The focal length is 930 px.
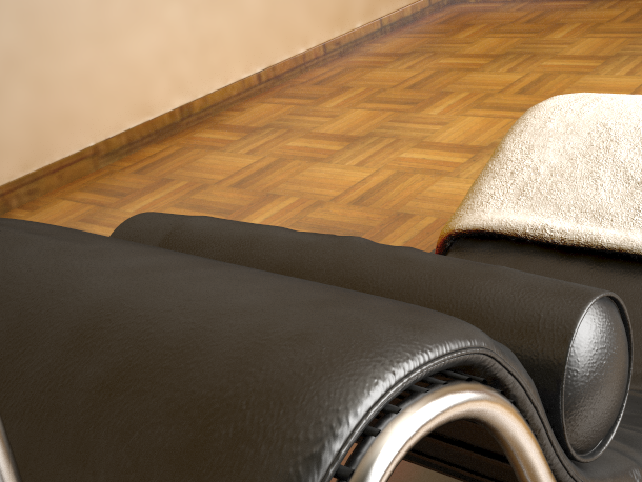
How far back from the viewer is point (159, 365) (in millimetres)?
563

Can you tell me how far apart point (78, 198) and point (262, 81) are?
118cm

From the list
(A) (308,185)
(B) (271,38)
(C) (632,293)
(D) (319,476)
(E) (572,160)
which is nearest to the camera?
(D) (319,476)

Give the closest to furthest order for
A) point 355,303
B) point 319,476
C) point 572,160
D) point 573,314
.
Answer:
point 319,476 → point 355,303 → point 573,314 → point 572,160

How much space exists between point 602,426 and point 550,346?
3.3 inches

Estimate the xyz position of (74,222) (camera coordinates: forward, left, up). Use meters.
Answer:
(3.12, 0.81, 0.06)

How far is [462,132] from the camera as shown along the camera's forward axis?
320cm

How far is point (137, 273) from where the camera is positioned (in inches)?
26.7

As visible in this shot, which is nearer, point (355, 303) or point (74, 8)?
point (355, 303)

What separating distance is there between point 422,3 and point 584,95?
3431mm

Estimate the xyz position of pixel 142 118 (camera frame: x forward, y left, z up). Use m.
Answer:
(3.72, 0.71, 0.49)

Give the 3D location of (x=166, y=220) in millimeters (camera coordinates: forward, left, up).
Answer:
(1021, 166, 23)

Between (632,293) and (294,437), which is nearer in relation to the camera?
(294,437)

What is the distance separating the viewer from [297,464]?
0.48 metres

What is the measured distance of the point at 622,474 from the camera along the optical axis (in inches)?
31.0

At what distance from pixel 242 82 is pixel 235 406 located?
3674 millimetres

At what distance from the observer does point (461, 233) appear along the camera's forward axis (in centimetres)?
154

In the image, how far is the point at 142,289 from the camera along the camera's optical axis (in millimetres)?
645

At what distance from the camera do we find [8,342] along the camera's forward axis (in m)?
0.64

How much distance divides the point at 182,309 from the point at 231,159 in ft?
9.30

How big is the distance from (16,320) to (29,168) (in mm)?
2868

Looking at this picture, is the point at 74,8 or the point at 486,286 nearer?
the point at 486,286

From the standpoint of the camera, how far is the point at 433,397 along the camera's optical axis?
53cm
